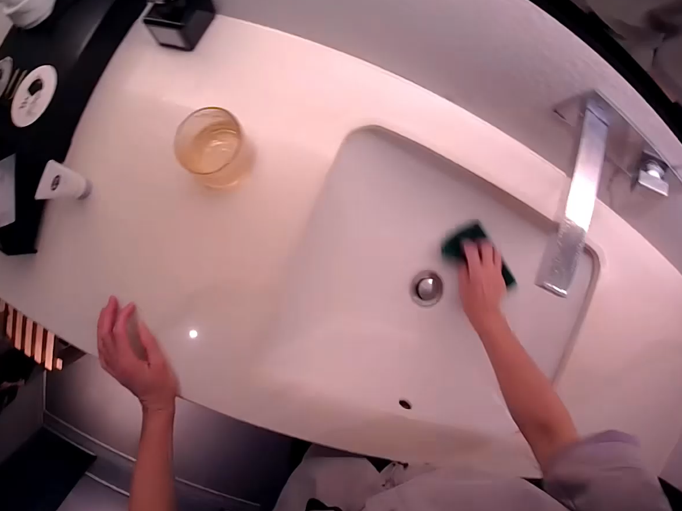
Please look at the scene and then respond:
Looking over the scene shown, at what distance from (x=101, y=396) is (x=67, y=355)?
0.640 metres

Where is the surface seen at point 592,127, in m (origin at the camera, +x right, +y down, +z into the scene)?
(0.256, -0.139, 0.286)

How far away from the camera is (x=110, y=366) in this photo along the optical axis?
36.7 cm

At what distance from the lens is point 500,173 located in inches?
17.36

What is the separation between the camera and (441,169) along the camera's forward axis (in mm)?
545

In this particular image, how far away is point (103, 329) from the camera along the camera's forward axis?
372 millimetres

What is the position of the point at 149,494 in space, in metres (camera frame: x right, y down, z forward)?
(-0.226, 0.266, 0.296)

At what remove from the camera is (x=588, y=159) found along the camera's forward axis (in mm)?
287

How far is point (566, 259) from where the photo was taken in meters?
0.285

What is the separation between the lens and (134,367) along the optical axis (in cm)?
36.4

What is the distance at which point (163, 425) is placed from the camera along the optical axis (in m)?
0.362

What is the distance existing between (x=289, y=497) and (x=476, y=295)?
0.420 metres

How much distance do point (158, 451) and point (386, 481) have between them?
0.297 metres

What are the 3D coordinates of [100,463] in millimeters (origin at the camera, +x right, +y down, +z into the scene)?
(-1170, 946, 1190)

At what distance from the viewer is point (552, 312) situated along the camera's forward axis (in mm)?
529
